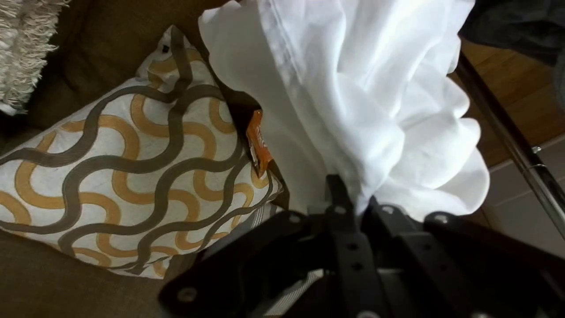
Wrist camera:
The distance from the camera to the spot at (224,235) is 71.9 cm.
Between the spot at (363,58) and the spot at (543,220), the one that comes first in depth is the spot at (363,58).
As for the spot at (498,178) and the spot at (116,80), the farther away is the spot at (498,178).
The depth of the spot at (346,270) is 8.6 cm.
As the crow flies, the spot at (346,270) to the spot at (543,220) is 154.9 cm.
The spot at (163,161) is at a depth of 54.1 cm.
